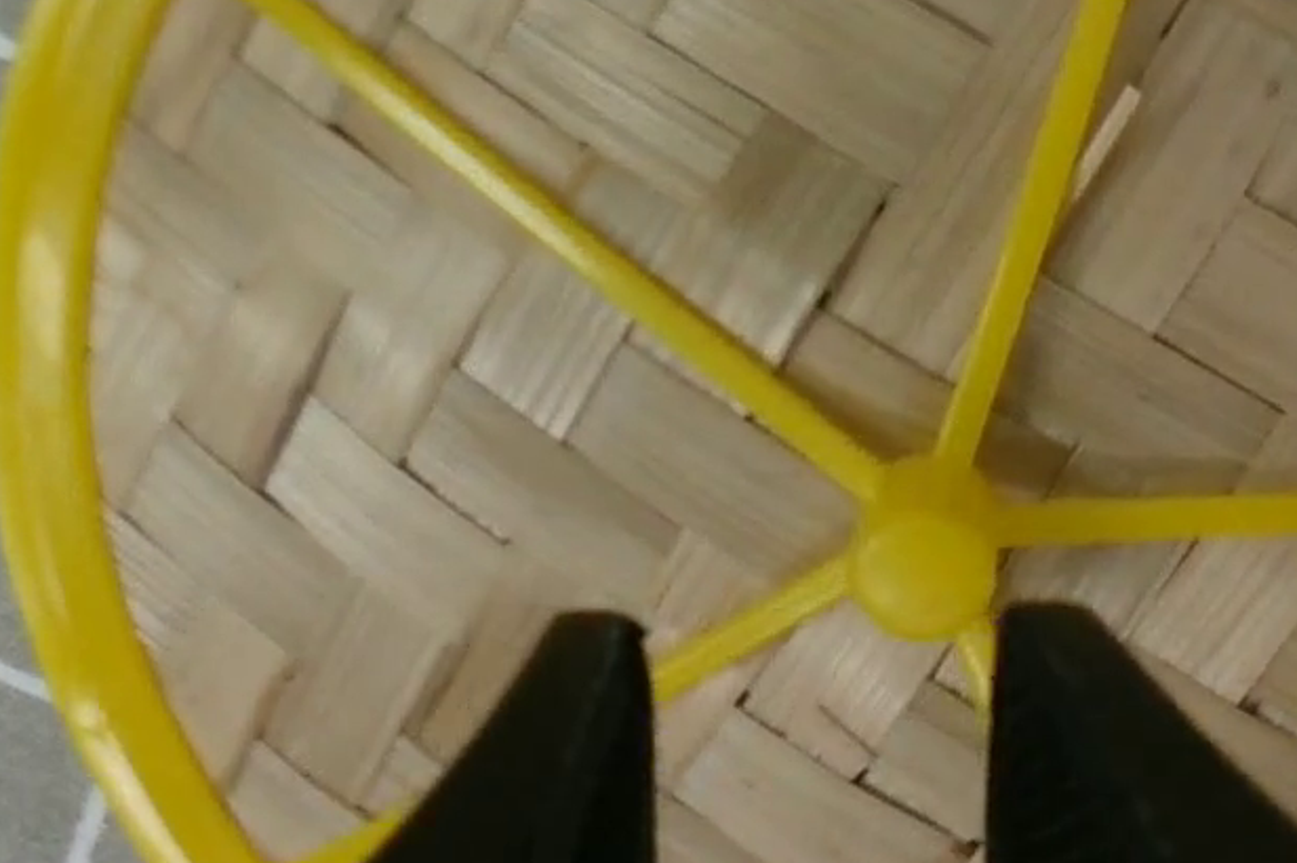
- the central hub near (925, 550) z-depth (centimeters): 19
